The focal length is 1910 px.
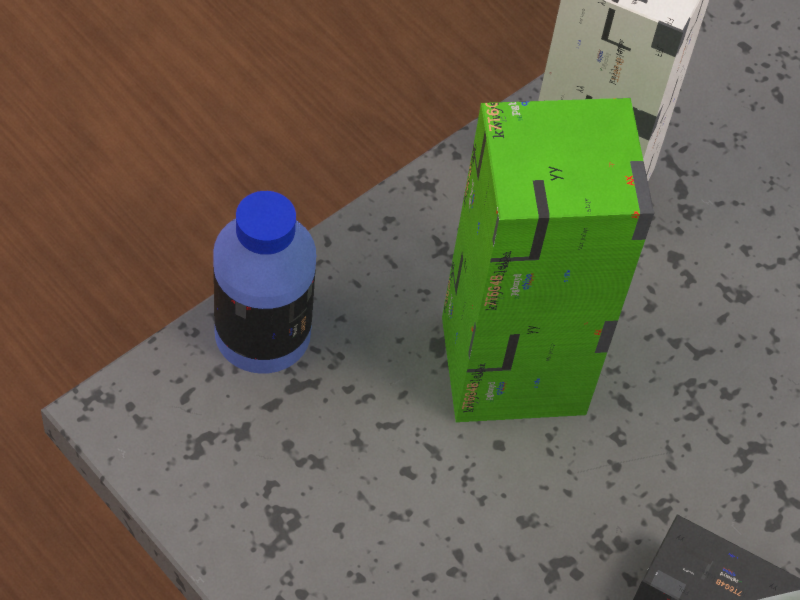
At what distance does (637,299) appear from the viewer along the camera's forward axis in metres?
1.08

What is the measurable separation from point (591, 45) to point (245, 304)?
221 mm

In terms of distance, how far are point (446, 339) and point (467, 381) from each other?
63 mm

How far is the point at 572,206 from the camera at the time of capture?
2.843ft

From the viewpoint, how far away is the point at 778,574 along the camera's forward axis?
0.95 m

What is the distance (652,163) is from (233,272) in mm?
272

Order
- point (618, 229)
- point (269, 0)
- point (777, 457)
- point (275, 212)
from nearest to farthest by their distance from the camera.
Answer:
point (618, 229) < point (275, 212) < point (777, 457) < point (269, 0)

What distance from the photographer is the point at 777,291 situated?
3.570 ft

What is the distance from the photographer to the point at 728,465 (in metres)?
1.03

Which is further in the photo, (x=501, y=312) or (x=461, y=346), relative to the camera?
(x=461, y=346)

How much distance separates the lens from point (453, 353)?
3.357ft

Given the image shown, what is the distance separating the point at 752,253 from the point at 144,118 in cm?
97.3

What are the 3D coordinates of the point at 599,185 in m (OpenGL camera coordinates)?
(0.092, 0.053, -0.874)

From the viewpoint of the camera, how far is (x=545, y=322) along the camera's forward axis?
945 millimetres

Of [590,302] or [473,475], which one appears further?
[473,475]

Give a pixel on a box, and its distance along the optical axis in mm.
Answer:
[543, 255], 891 mm

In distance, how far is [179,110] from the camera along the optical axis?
1.95 meters

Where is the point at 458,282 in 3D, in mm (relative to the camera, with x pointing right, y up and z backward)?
(30, 9, -993)
